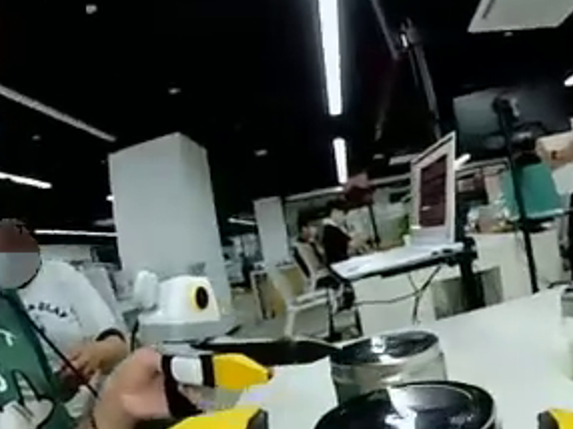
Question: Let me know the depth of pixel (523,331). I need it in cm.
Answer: 50.3 centimetres

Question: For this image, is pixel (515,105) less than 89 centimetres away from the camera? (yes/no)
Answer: No

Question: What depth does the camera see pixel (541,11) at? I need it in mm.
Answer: 2645 millimetres

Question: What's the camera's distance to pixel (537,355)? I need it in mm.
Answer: 397 millimetres

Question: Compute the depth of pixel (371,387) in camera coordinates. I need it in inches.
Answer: 6.5 inches

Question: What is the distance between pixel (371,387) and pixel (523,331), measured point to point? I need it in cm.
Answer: 45.3 centimetres

